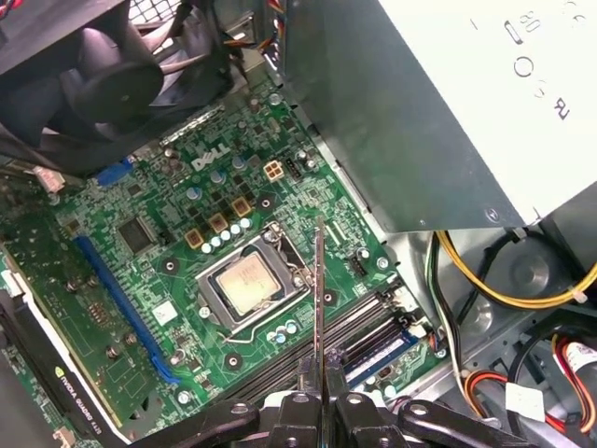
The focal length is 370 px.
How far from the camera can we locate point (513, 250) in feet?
0.878

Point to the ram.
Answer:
[319, 281]

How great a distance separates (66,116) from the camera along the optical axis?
0.152 m

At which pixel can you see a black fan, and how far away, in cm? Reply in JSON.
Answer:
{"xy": [122, 65], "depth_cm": 13.5}

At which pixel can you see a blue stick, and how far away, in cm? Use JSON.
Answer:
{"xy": [382, 348], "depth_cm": 23.1}

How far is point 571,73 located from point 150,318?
0.246 meters

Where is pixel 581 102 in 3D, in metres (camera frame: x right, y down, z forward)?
(0.086, -0.039, 0.111)

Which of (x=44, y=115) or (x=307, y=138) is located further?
(x=307, y=138)

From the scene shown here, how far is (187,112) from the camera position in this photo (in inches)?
7.75

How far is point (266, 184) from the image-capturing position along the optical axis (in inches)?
9.80

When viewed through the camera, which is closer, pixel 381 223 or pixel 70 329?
pixel 70 329

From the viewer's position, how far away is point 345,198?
0.826ft

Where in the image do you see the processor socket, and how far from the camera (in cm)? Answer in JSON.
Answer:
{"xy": [247, 285], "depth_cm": 23.9}

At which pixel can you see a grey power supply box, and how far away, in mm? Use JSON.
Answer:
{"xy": [448, 112], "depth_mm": 112}

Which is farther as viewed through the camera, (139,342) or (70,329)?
(139,342)

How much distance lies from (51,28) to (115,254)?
166 mm

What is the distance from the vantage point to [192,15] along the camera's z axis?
0.166m

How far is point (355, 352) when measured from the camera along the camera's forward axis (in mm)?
238

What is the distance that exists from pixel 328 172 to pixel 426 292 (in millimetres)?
109

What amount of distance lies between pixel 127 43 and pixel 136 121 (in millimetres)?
55

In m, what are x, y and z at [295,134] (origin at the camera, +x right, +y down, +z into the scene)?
(-0.001, -0.063, 0.249)

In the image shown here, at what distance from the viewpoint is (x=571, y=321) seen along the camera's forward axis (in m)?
0.237
